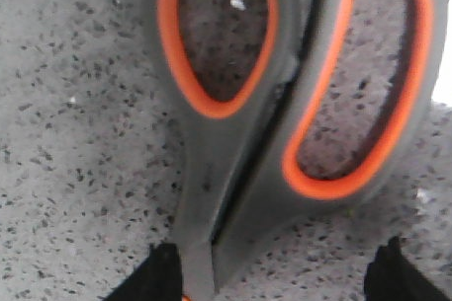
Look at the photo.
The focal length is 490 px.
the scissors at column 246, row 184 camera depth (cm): 14
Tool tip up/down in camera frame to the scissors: up
